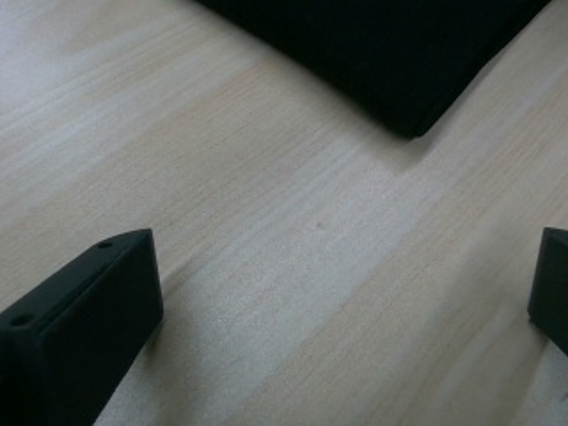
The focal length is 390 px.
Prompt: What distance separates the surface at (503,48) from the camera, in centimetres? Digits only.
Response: 14.4

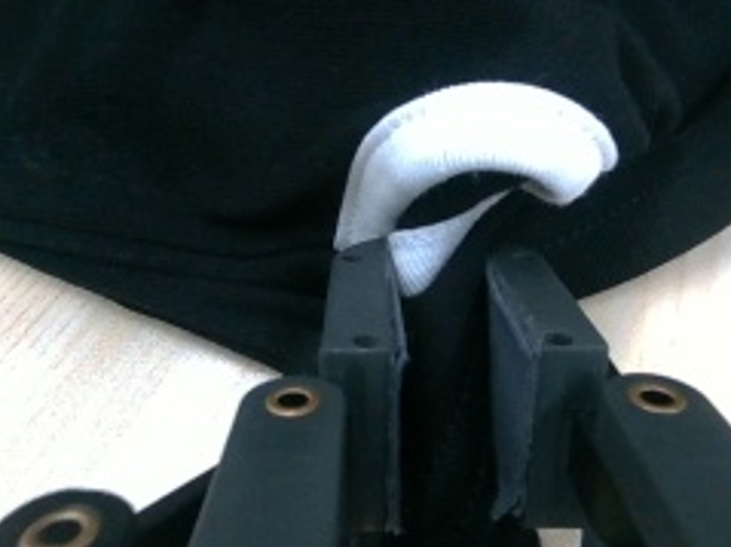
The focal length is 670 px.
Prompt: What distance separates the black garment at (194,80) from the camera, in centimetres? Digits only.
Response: 16.2

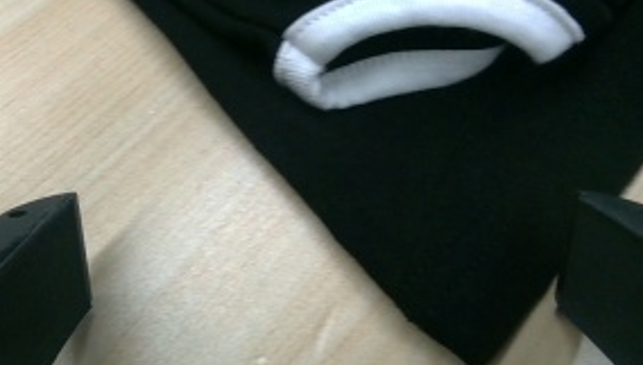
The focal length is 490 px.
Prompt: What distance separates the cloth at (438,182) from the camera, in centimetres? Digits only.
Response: 10.1

